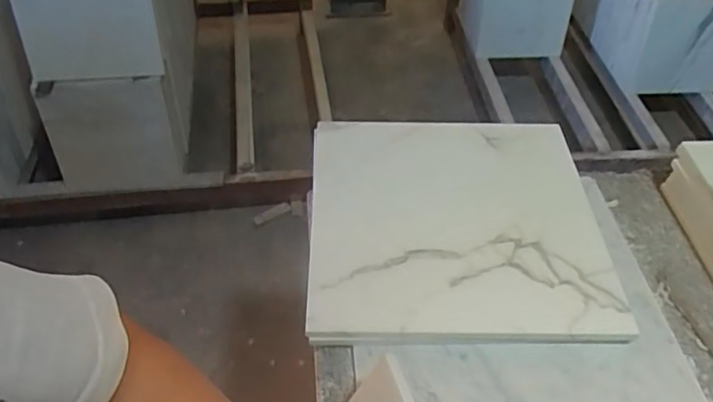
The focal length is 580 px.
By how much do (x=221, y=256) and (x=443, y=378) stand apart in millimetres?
1188

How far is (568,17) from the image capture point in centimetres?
184.0

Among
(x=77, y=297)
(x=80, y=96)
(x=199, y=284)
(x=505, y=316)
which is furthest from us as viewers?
(x=199, y=284)

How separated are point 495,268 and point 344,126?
26.0 cm

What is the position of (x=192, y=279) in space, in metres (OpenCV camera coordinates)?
(-0.448, 0.214, 1.571)

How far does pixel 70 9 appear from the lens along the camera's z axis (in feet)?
4.44

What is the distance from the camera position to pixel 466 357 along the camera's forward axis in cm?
52.2

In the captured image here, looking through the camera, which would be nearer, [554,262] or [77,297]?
[77,297]

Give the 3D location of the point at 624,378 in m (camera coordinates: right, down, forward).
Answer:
(0.238, 0.158, 0.514)

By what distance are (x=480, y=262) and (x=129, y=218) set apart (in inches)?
49.59

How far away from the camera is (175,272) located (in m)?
1.57

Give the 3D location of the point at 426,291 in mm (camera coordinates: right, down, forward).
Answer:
(67, 86, 550)

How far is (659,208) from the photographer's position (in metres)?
0.68

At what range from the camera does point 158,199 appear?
1.55 metres

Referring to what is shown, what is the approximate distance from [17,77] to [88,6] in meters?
0.39

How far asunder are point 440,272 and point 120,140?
1.15 meters

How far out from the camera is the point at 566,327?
53.0 centimetres

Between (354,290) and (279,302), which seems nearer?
(354,290)

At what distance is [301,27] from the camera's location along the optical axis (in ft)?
7.06

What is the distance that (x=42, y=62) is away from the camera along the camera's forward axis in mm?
1452

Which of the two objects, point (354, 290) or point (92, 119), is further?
point (92, 119)

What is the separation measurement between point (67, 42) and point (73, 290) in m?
1.29

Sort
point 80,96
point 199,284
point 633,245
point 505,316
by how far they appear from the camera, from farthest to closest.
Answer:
point 199,284 → point 80,96 → point 633,245 → point 505,316
